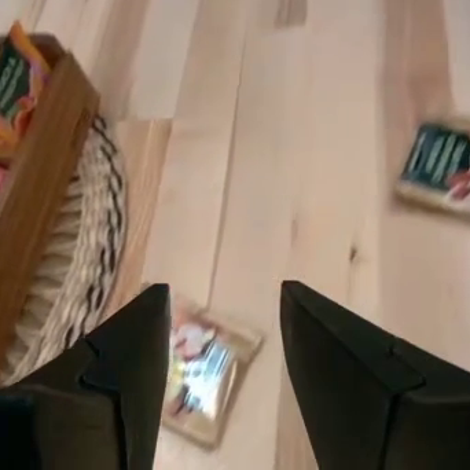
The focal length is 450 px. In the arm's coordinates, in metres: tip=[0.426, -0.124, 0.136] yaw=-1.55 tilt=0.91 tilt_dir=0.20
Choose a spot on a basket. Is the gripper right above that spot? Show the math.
Basket: at (63, 242)
Where the gripper would land: (268, 401)
Offset right in the image ≈ -0.122 m
Offset up in the image ≈ 0.102 m
Image right, in the arm's axes = (cos(yaw), sin(yaw)) = (cos(-1.55), sin(-1.55)) = (0.021, -1.000)
Image up, in the arm's axes = (-sin(yaw), cos(yaw)) = (1.000, 0.021)
Move = offset right × image right + offset up × image up = -0.122 × (0.021, -1.000) + 0.102 × (1.000, 0.021) = (0.099, 0.124) m
Target = tip + move = (0.426, -0.124) + (0.099, 0.124) = (0.525, 0.000) m
Distance to move = √(0.099² + 0.124²) = 0.159 m
Lined up (within 0.02 m)? 0.159 ≥ 0.02, so no
